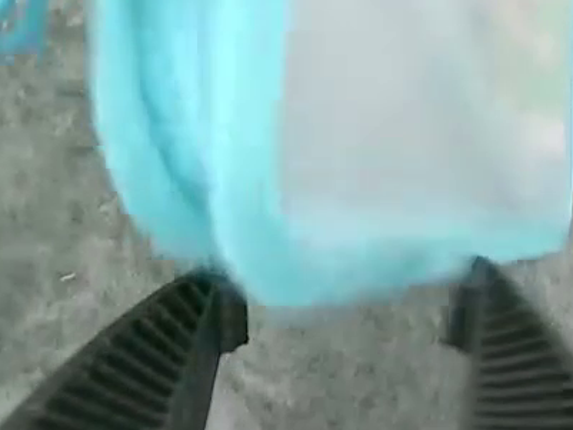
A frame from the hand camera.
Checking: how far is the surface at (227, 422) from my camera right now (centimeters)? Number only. 21.2
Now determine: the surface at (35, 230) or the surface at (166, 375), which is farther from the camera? surface at (35, 230)
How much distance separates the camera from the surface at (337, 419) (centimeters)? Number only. 22.3
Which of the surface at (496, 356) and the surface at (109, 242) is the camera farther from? surface at (109, 242)
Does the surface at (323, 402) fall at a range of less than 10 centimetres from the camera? No.
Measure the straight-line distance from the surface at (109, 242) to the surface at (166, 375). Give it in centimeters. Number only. 11.3
